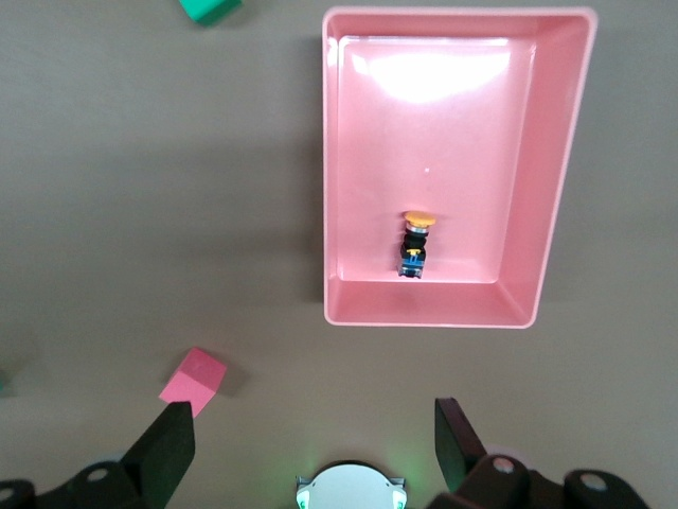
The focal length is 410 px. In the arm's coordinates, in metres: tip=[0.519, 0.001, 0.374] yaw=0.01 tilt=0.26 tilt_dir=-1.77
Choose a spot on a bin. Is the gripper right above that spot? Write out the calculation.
Bin: at (556, 159)
Spot straight below the gripper: (346, 194)
Error right in the image ≈ 0.218 m
Error up in the image ≈ 0.055 m
Image right, in the arm's axes = (cos(yaw), sin(yaw)) = (cos(0.01), sin(0.01)) = (1.000, 0.010)
Image up, in the arm's axes = (-sin(yaw), cos(yaw)) = (-0.010, 1.000)
Move = error right * image right + error up * image up = 0.218 * (1.000, 0.010) + 0.055 * (-0.010, 1.000) = (0.217, 0.057) m
New position = tip + move = (0.519, 0.001) + (0.217, 0.057) = (0.736, 0.058) m
Distance to move = sqrt(0.217^2 + 0.057^2) = 0.224 m
Lined up (within 0.02 m)? 0.224 >= 0.02, so no
